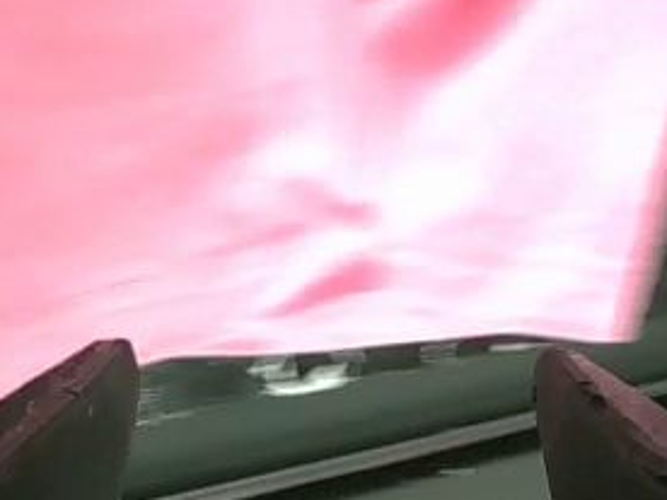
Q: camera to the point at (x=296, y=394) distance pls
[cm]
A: 27.9 centimetres
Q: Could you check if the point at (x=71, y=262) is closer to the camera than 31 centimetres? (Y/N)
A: Y
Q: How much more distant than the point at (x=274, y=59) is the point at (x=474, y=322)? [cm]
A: 5.8 centimetres
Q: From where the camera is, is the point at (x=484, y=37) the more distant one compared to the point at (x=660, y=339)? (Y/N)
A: N
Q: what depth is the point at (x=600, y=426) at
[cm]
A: 11.6 centimetres
